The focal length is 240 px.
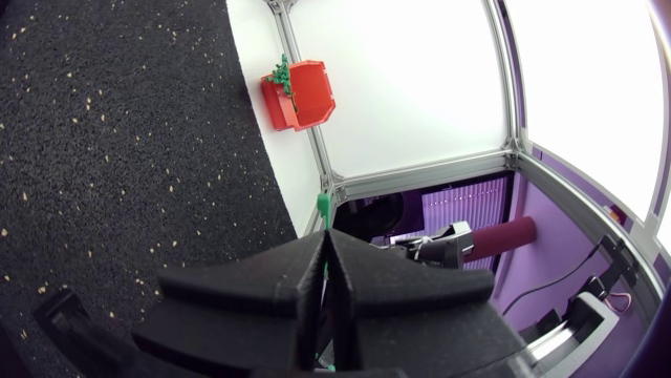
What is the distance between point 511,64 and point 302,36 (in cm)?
75.3

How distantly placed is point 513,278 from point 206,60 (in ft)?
12.130

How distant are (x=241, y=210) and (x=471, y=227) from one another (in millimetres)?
3188

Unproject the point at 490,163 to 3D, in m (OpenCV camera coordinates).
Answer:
(0.619, -0.030, 0.742)

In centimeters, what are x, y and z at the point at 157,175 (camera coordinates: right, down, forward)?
(-17.6, 0.5, 20.5)

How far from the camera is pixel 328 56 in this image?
0.736 meters

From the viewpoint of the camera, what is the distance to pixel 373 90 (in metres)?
0.759

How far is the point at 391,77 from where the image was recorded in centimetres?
73.1

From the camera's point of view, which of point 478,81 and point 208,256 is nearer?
point 208,256

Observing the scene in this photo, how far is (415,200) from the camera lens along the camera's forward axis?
1908mm

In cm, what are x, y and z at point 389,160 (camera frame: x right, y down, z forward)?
(23.2, -4.0, 84.4)

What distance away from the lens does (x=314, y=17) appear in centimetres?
68.7

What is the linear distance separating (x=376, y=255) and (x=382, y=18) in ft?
2.662

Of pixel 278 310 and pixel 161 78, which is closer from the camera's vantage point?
pixel 278 310

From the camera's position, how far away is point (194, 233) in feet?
0.793

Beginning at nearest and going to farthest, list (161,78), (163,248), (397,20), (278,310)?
(278,310) < (163,248) < (161,78) < (397,20)

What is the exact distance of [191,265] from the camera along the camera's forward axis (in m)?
0.224

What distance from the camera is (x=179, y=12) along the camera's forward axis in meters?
0.239

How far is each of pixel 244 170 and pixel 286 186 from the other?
0.197m

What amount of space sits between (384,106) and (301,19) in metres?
0.420

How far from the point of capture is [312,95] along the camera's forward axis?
678 mm

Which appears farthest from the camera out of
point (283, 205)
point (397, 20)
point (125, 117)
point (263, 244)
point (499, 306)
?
point (499, 306)
